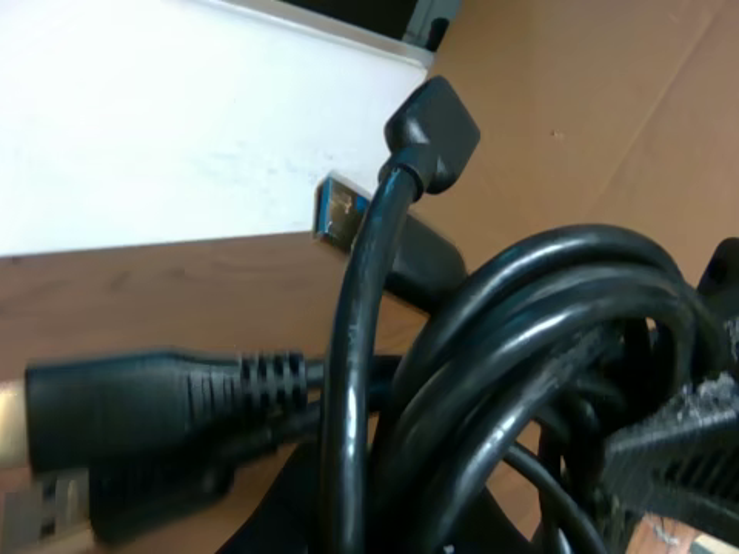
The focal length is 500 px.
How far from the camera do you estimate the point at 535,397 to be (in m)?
0.08

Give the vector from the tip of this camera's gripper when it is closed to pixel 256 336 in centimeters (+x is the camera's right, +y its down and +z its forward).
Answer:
(-15.7, 4.8, 59.9)

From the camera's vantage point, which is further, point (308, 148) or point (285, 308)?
point (308, 148)

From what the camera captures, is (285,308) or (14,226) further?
(285,308)

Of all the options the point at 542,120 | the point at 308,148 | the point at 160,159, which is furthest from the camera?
the point at 308,148

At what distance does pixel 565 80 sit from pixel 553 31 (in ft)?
0.28

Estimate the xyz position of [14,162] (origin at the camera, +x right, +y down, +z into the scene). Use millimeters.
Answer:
(-414, -134, 591)

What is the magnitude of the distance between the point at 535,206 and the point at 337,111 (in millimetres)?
382

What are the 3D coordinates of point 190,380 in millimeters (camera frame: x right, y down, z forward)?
(-36, 21, 101)

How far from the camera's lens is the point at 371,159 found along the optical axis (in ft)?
3.33

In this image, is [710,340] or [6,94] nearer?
[710,340]

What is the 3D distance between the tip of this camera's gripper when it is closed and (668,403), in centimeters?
6.5

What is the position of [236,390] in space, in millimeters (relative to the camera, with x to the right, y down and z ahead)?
(-28, 24, 105)

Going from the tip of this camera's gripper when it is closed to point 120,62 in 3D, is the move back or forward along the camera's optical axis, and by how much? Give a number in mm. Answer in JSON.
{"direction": "forward", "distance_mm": 512}

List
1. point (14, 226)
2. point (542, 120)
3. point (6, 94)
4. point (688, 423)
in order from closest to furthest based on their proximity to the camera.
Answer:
point (688, 423)
point (6, 94)
point (14, 226)
point (542, 120)

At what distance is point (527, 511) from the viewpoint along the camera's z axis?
23.89 inches

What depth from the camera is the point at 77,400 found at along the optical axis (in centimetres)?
9.3

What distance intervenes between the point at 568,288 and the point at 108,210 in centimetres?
73.8

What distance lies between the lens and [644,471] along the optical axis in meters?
0.11

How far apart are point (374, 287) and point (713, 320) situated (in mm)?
78

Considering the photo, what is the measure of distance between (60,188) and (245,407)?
664 mm

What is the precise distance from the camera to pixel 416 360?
0.08 m

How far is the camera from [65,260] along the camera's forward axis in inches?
26.67

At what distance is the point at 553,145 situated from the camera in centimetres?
81.7

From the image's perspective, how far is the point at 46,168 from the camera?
61.8 cm

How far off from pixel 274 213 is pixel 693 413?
0.86m

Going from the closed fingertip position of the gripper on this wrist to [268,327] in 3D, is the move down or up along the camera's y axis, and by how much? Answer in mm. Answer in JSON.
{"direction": "down", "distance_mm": 38}
